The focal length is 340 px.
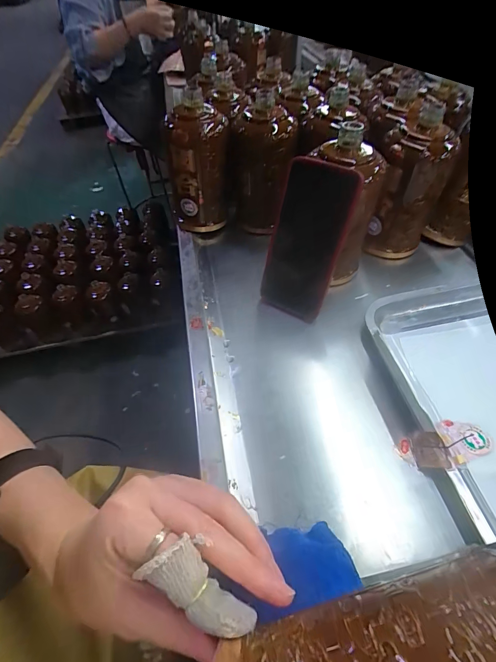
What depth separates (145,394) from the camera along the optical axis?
1.173 metres

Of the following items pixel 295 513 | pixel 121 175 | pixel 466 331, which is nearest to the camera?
pixel 295 513

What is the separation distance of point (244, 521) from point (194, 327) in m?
0.253

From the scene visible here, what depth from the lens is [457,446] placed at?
1.025 feet

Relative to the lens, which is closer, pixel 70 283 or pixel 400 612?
pixel 400 612

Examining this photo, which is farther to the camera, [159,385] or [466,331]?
[159,385]

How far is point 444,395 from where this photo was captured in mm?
376

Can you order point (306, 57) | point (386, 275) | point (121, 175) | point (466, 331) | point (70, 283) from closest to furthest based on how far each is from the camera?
point (466, 331) < point (386, 275) < point (70, 283) < point (306, 57) < point (121, 175)

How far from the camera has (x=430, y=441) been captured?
0.300 m

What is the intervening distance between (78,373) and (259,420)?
105.9 cm

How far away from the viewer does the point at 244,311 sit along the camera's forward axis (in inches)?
16.87

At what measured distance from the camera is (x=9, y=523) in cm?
23.4

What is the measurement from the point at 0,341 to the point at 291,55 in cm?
133.6

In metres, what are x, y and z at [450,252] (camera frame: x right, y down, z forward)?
(0.308, -0.119, 0.514)

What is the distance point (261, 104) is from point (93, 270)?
975mm

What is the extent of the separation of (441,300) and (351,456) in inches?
9.11

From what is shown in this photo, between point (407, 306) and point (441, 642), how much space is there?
1.101 feet

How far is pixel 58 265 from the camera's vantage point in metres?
1.187

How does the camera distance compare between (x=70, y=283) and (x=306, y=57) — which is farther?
(x=306, y=57)

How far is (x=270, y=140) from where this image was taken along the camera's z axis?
0.446 meters

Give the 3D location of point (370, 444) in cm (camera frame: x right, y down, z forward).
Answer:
(11.6, 10.8, 32.1)

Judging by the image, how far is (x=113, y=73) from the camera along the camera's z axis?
116.4 centimetres

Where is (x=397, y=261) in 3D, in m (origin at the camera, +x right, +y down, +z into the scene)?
(0.224, -0.105, 0.506)
